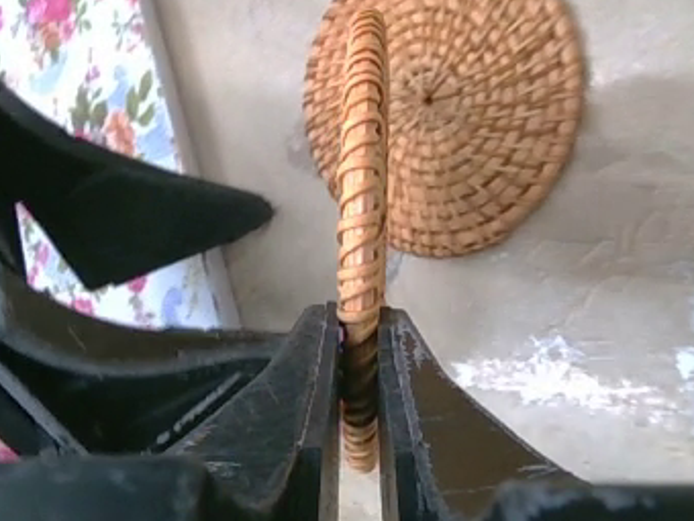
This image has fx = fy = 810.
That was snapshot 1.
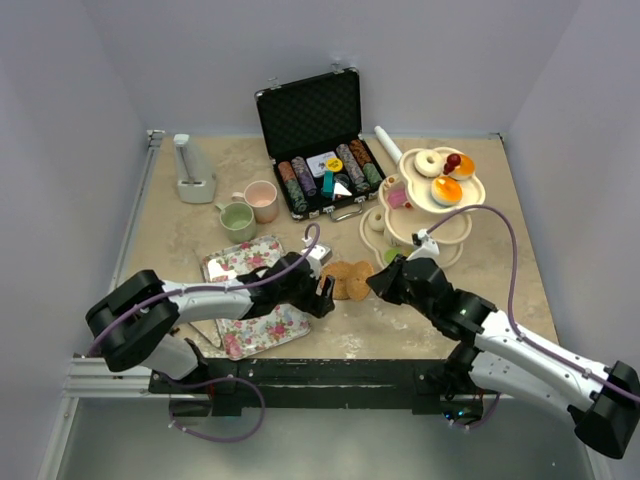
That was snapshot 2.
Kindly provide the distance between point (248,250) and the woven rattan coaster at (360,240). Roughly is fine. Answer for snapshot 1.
8in
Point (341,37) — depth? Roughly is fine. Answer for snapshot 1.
11in
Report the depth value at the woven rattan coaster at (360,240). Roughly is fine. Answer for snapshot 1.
5in
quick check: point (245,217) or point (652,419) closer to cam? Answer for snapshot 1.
Point (652,419)
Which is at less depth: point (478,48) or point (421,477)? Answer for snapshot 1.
Point (421,477)
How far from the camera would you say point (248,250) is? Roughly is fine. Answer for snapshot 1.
13in
